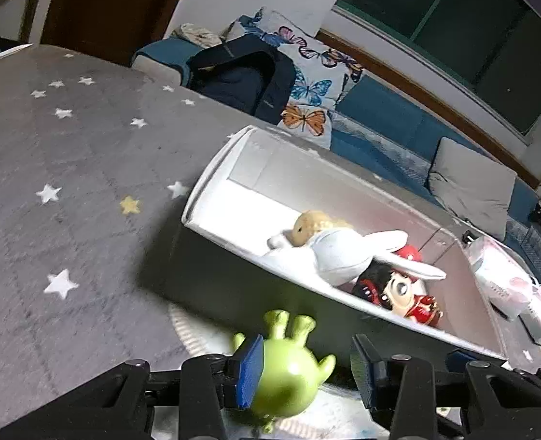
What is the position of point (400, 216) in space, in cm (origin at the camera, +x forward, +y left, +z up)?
(38.7, -14.6, 0.5)

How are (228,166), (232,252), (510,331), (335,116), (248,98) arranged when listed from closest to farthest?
(232,252)
(228,166)
(510,331)
(248,98)
(335,116)

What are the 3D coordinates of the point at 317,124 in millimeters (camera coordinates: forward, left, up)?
(1561, -204, 429)

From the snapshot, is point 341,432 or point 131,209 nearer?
point 341,432

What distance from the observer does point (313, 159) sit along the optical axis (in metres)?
0.369

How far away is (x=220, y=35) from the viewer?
5.622 feet

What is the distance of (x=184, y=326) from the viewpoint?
0.233 metres

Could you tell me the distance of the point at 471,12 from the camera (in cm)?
211.0

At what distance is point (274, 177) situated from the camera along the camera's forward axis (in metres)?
0.384

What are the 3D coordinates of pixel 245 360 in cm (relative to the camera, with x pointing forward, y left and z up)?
(11.2, 0.9, -4.6)

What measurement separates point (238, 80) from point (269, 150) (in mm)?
986

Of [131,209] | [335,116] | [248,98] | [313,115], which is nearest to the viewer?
[131,209]

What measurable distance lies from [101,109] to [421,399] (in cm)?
46.2

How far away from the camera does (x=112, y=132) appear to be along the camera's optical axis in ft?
1.248

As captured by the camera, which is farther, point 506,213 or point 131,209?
point 506,213

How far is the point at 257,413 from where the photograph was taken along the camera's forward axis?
0.615ft

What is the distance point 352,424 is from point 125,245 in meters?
0.217

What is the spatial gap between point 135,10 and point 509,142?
2.930 meters

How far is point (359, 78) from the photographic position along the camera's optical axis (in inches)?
65.65

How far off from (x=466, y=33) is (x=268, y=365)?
295.3 centimetres

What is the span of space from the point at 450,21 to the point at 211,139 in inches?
104.23

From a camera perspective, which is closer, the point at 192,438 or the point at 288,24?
the point at 192,438

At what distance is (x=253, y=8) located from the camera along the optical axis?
1.719 meters
